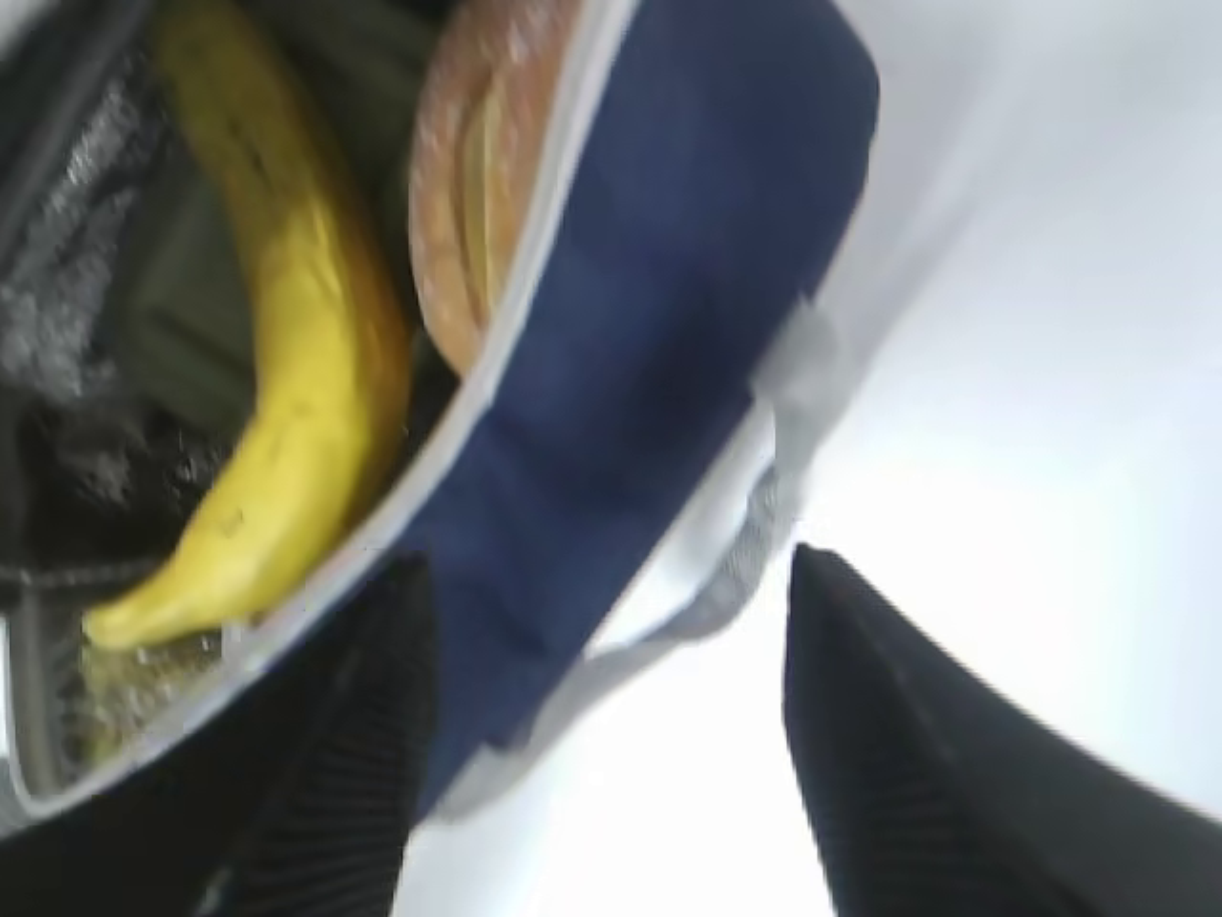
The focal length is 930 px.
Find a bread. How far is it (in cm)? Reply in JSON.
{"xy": [493, 71], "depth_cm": 21.7}
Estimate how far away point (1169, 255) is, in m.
0.277
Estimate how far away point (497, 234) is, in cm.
21.6
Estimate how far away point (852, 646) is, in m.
0.093
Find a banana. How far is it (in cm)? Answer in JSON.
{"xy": [308, 469], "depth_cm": 23.0}
